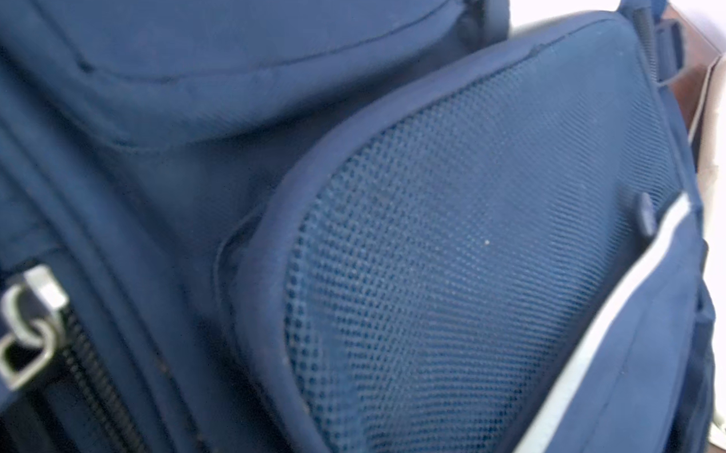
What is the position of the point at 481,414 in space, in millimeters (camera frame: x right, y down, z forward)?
(33, 49, 107)

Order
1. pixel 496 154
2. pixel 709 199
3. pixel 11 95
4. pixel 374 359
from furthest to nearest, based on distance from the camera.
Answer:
1. pixel 709 199
2. pixel 496 154
3. pixel 374 359
4. pixel 11 95

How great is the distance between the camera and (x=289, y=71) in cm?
8.8

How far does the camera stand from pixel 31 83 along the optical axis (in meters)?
0.066

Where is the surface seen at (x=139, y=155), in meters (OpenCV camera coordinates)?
(-0.045, -0.013, 0.076)

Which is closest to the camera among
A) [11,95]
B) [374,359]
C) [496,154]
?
[11,95]

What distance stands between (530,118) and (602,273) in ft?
0.208

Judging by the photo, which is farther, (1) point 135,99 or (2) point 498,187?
(2) point 498,187

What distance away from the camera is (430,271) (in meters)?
0.098

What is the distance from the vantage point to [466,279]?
105 millimetres

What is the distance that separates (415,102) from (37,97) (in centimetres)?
7.5

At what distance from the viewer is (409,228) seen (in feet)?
0.306

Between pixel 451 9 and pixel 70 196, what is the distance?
0.378ft

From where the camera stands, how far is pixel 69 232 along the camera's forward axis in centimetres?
6.7

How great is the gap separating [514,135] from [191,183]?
0.092 meters

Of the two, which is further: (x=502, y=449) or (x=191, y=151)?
(x=502, y=449)

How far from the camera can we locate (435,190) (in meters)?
0.097

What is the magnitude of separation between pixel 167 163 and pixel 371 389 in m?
0.065

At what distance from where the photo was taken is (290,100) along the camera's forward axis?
0.294ft

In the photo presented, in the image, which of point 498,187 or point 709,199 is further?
point 709,199

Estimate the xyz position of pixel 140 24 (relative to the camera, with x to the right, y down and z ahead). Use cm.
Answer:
(-4.3, -3.6, 7.2)

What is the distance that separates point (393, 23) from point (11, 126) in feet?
0.294

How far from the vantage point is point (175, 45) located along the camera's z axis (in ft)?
0.247
